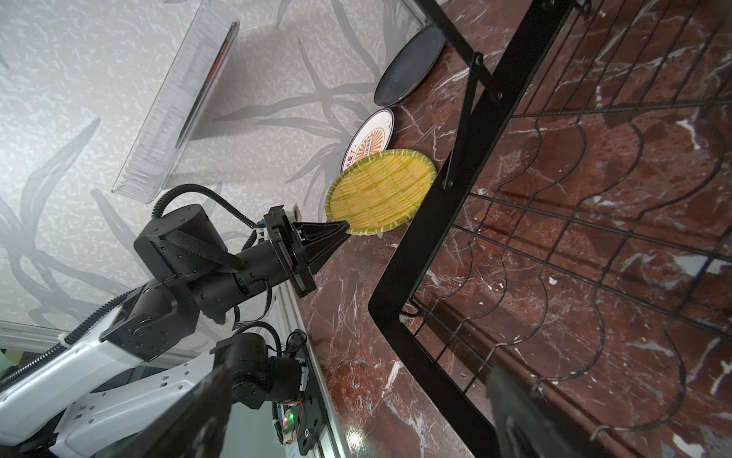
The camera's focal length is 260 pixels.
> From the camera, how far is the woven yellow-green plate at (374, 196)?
17.2 in
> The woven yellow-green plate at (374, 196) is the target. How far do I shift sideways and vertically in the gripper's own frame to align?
Right: 1.0 in and down: 2.3 in
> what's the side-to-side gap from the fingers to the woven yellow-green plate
Right: 1.0 in
